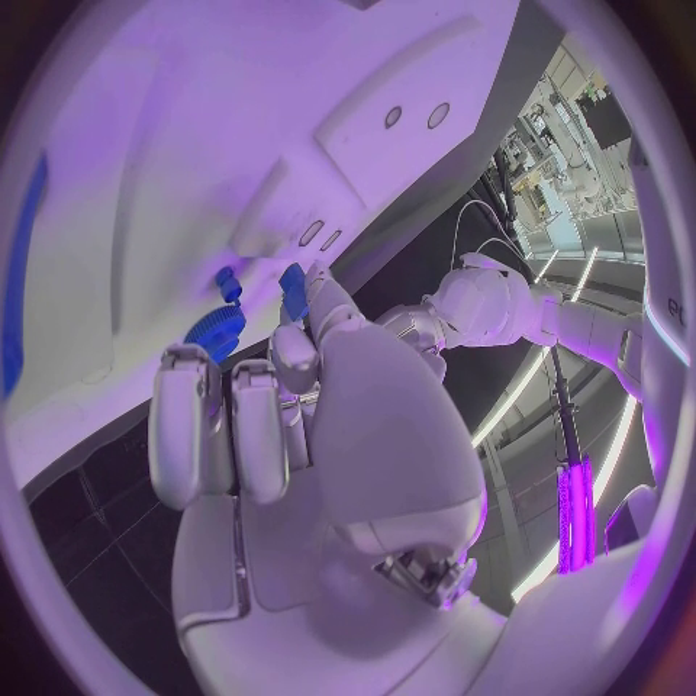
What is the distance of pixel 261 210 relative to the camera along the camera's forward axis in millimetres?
88

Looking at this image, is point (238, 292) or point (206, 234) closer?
point (206, 234)

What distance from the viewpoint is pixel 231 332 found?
0.517 ft

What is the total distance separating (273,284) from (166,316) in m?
0.109

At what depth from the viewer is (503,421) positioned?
8.105 feet

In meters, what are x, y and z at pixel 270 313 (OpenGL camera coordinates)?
(-0.096, 0.036, -0.252)

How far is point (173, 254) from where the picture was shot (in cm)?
6.9

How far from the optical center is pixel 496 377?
1.079m

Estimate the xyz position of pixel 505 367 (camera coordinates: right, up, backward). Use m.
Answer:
(1.140, -0.114, -1.075)

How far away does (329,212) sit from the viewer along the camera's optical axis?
13.6 cm

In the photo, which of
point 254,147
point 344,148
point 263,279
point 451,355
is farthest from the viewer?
point 451,355

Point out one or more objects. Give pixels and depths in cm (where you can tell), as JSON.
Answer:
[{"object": "small blue block", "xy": [296, 290]}, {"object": "blue gear", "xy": [215, 334], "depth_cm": 14.2}]

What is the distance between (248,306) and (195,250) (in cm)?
10.6

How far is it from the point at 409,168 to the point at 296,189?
0.125 meters

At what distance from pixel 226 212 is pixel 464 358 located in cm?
128.0

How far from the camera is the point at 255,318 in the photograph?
0.225m

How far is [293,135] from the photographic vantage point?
0.067 metres

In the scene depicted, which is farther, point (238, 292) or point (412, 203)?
point (412, 203)
